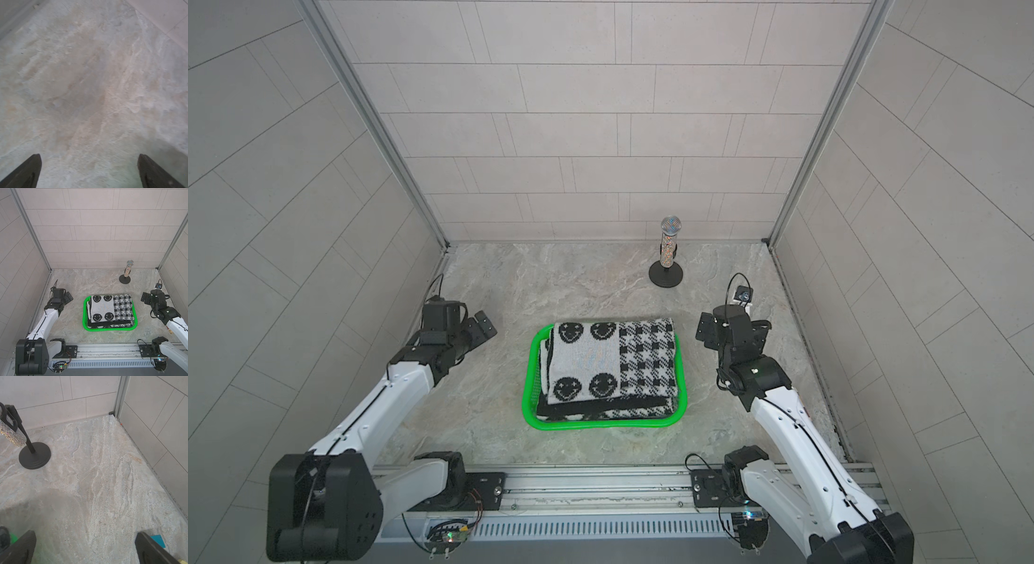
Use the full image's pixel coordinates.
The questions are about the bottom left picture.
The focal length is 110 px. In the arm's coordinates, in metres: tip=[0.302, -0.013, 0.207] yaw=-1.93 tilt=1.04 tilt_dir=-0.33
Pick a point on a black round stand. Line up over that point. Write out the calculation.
Black round stand: pixel (35, 457)
Going straight down, the gripper lands at: (91, 540)
Error right in the picture ≈ -0.196 m
Error up in the picture ≈ 0.237 m
Picture right, in the arm's axes = (cos(yaw), sin(yaw)) = (cos(-1.93), sin(-1.93)) = (-0.352, -0.936)
Picture up, in the arm's axes = (-sin(yaw), cos(yaw)) = (0.936, -0.352)
Move = error right × picture right + error up × picture up = -0.196 × (-0.352, -0.936) + 0.237 × (0.936, -0.352) = (0.291, 0.100) m
New position = tip + move = (0.302, -0.013) + (0.291, 0.100) = (0.593, 0.087) m
Distance to move = √(0.291² + 0.100²) = 0.308 m
Lined up to begin with (within 0.02 m)? 0.308 ≥ 0.02, so no
